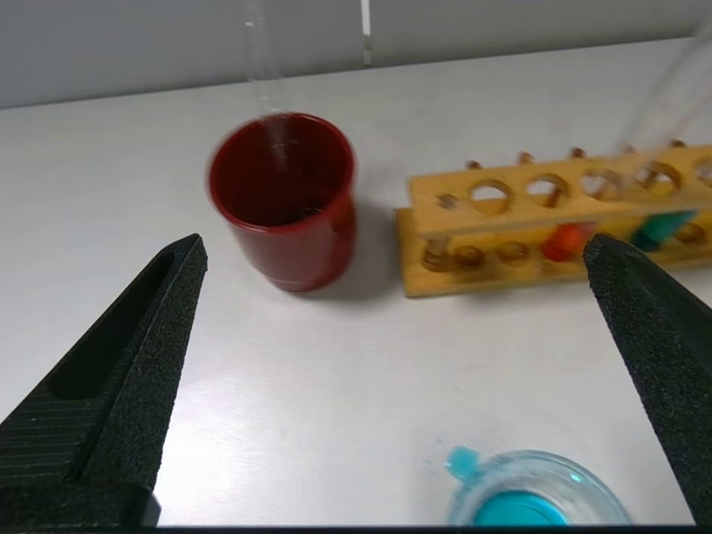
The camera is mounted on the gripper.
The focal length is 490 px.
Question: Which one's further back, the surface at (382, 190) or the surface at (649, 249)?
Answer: The farther one is the surface at (382, 190).

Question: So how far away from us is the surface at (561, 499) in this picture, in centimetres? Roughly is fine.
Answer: 26 centimeters.

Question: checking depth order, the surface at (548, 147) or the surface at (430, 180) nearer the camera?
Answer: The surface at (430, 180), I think.

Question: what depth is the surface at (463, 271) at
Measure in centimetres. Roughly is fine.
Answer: About 32 centimeters from the camera.

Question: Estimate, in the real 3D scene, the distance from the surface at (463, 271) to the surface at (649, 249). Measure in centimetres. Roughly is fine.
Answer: Approximately 12 centimeters.

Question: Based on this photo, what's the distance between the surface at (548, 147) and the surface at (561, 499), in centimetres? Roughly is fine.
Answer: Around 25 centimeters, point to point.

